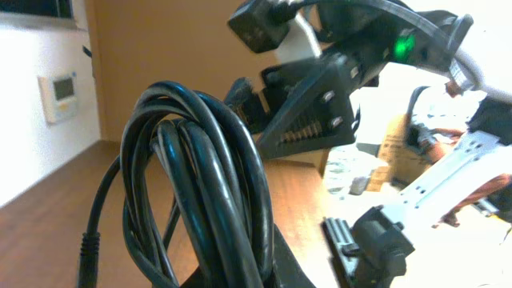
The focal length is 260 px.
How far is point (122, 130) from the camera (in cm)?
95.5
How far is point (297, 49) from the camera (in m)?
0.24
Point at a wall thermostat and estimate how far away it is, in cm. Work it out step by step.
Location: (58, 87)
Opposite edges: (57, 77), (62, 119)
Apparent size = √((62 − 57)² + (119 − 77)²) = 42 px
Actual size ≈ 11.7 cm
Distance from the camera = focal length × actual size ÷ apparent size = 260 × 11.7 ÷ 42 = 72.4 cm
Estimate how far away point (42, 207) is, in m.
0.59
